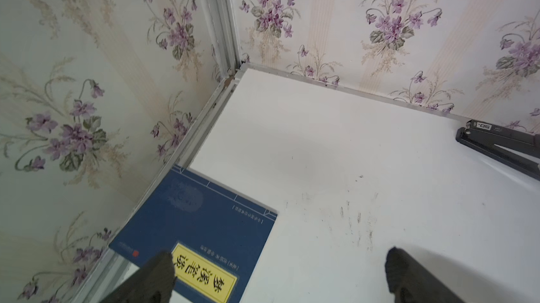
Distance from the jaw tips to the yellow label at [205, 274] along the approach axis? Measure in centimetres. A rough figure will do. 10 cm in the pointing direction.
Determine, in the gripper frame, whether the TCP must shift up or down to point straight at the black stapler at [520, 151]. It's down.
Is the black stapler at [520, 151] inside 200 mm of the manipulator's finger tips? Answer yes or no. no
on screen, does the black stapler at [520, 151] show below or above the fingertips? In the image, the black stapler at [520, 151] is above the fingertips.
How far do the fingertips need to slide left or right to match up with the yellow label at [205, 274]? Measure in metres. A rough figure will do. Just about 0.10 m left.
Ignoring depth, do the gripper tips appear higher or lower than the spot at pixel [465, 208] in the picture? In the picture, the gripper tips appear lower than the spot at pixel [465, 208].
